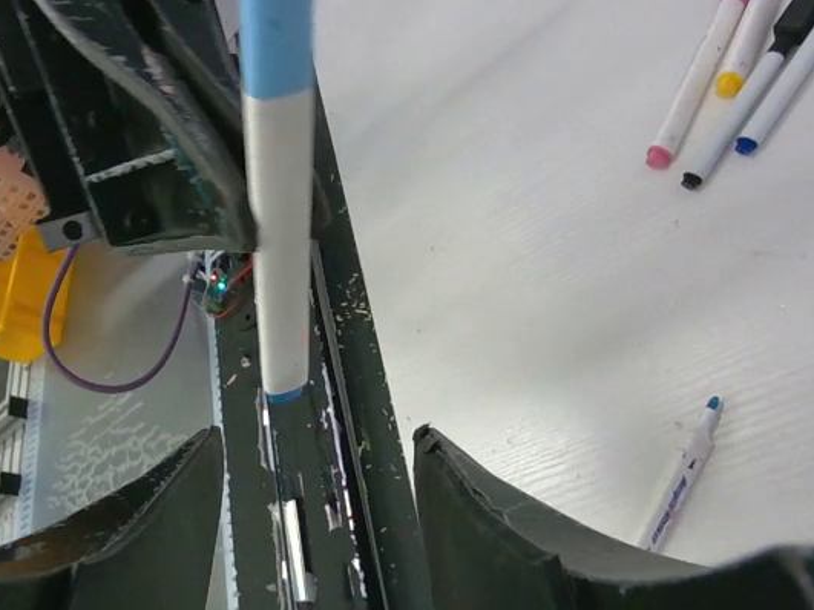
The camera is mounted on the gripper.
Counting only the direction the gripper points, the pink cap at (659, 158) is ahead of the jaw tips by 20.2 cm.
The TCP must translate sideways to align with the yellow cap at (728, 83), by 20.7 cm right.
To be in line with the pink cap at (659, 158), the fingertips should slide 18.0 cm right.
The remaining forward travel before the fingers are even with the yellow cap at (728, 83) is 21.9 cm.
